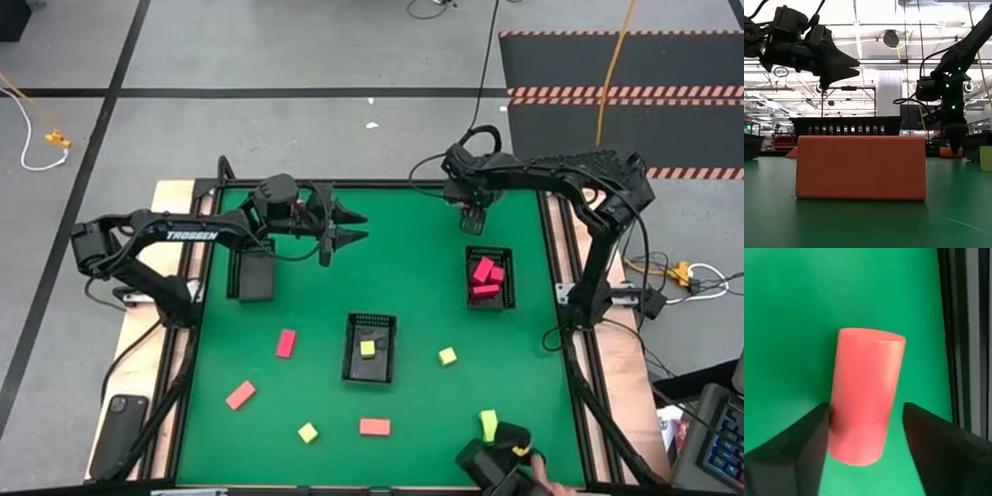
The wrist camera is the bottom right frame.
Prompt: Give the distance from the end effector fingertips to the salmon-orange cylinder at (x=864, y=394). Roughly is fine.
Response: 2 cm

